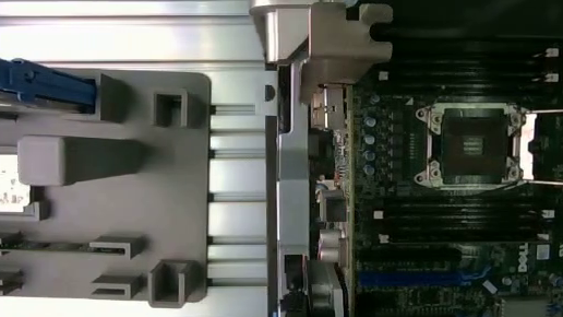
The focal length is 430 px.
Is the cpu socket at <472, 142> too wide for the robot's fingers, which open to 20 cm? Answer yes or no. No
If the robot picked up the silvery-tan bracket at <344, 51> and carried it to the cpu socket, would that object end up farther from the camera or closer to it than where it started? farther
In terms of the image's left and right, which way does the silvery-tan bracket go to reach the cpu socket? right
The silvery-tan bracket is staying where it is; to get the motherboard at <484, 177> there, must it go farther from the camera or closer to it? closer
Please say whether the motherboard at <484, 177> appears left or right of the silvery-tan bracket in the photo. right
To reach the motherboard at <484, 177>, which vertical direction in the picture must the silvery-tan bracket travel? down
